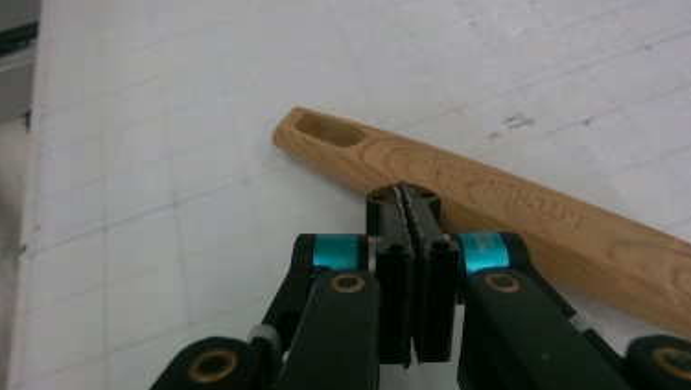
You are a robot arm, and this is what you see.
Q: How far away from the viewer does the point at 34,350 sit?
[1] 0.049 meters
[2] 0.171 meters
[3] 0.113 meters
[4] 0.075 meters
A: 3
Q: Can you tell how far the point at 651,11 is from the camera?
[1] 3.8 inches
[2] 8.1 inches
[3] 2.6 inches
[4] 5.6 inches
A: 4
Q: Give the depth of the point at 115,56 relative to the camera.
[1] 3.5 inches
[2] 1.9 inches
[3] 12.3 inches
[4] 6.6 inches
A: 4
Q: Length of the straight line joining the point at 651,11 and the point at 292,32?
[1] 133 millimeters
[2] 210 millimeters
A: 1
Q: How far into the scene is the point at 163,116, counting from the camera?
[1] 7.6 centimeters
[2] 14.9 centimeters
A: 2
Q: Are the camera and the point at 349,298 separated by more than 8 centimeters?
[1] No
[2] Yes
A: 1
